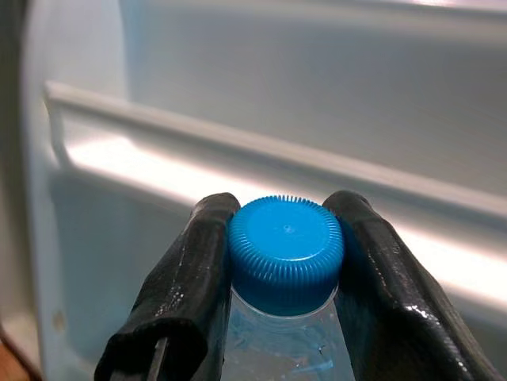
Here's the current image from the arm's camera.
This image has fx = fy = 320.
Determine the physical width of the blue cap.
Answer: 2.6 cm
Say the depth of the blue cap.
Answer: 7.5 cm
